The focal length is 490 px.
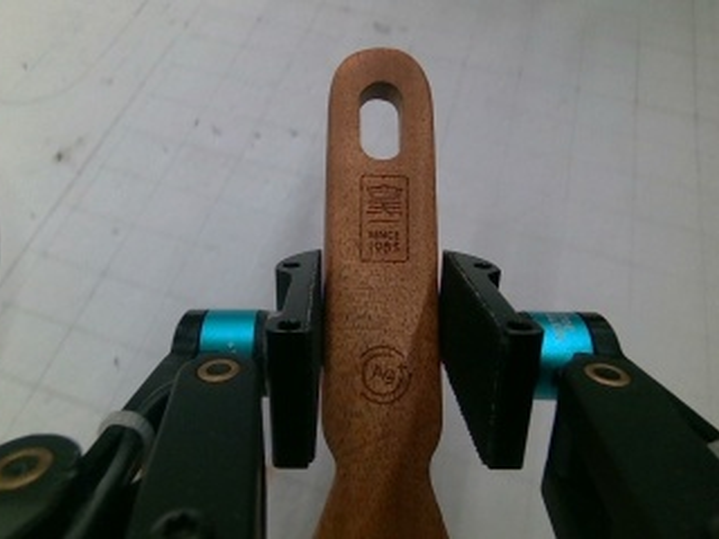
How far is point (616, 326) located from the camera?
0.158m

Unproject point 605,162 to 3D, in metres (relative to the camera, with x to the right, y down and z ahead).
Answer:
(0.093, -0.041, 0.190)

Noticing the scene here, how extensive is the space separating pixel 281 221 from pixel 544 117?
0.375ft

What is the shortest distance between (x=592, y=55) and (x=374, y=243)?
185 mm

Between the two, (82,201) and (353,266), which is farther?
(82,201)

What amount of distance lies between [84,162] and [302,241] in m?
0.090

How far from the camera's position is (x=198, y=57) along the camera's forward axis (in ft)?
0.680

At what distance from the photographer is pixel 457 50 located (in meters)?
0.216

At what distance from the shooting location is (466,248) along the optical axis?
0.168 m

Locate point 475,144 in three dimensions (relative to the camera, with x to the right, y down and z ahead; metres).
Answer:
(0.044, -0.048, 0.191)

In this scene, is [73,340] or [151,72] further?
[151,72]

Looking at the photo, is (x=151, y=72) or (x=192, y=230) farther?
(x=151, y=72)

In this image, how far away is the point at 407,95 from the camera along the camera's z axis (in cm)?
10.1

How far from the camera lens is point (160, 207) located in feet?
0.558

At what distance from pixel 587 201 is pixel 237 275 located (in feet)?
0.419

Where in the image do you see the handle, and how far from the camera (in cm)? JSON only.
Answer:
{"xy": [383, 270], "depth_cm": 9.0}

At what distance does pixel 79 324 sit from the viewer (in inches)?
5.84

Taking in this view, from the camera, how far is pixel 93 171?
17.6 cm
